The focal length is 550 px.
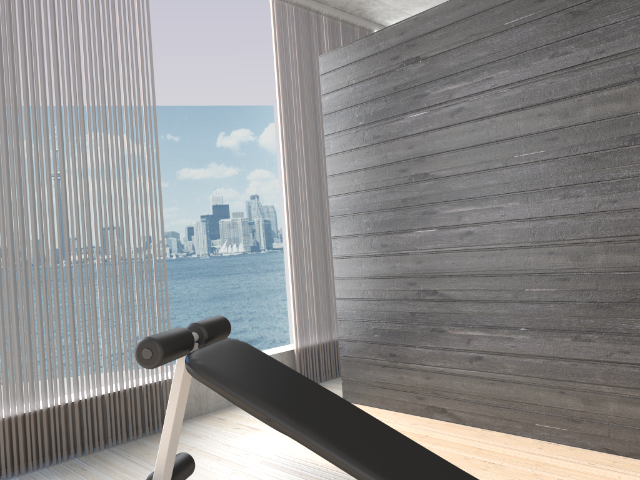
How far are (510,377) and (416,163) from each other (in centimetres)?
118

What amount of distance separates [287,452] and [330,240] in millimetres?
1798

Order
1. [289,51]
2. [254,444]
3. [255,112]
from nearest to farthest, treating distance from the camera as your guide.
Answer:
[254,444] < [289,51] < [255,112]

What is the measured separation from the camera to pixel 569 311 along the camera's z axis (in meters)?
2.42

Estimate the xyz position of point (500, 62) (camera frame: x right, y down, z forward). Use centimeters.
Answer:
(85, -83, 260)

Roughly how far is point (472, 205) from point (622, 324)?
846mm

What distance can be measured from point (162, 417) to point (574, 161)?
99.1 inches

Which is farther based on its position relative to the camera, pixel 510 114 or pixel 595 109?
pixel 510 114

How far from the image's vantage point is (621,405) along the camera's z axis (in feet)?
7.49

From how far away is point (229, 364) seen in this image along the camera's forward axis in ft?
4.95

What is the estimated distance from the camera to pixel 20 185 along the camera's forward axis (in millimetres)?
2645

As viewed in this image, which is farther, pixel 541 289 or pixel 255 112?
pixel 255 112

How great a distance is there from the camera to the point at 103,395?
9.57ft

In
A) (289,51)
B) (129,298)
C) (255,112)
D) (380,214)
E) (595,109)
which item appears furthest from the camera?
(255,112)

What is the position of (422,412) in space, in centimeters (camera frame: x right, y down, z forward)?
(55, 93, 299)

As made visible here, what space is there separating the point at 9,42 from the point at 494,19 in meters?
2.30

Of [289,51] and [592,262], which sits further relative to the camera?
[289,51]

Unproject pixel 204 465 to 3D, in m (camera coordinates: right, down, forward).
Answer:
(-0.53, 1.02, 2.52)

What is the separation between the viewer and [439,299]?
9.48 ft

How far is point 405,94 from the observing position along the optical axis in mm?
2991

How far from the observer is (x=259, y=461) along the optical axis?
252 cm

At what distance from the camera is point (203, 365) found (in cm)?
143

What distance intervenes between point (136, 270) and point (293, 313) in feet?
3.86
